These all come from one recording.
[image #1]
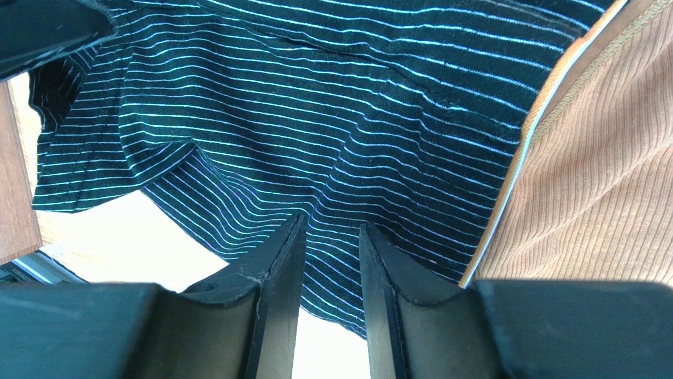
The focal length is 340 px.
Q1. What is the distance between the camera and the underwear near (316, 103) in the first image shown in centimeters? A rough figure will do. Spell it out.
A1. Fifteen centimetres.

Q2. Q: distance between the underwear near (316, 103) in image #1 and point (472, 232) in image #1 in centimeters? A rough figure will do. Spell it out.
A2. Eight centimetres.

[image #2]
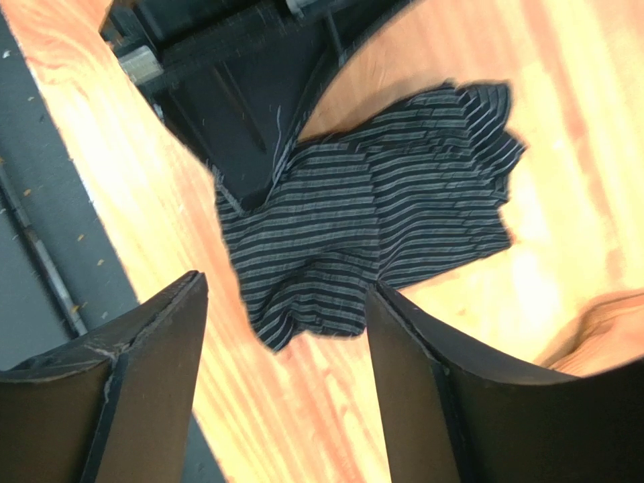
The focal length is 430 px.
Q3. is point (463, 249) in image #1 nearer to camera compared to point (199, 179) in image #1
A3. Yep.

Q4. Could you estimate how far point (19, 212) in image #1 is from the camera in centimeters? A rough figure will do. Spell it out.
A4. Thirty-two centimetres.

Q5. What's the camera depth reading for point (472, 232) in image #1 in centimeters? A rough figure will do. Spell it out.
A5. Thirteen centimetres.

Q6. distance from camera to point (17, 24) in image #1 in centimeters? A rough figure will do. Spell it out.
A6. Thirteen centimetres.

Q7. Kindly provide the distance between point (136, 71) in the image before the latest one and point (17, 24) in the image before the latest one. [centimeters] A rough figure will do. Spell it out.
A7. Five centimetres.

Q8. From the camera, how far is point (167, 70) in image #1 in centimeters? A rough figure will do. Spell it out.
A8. Seventeen centimetres.

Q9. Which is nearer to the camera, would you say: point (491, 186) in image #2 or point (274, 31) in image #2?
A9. Point (274, 31) in image #2.

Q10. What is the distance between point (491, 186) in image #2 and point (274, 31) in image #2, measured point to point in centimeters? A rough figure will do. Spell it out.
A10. Seventeen centimetres.

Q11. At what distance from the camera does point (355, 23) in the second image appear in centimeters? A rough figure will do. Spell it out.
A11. Thirteen centimetres.

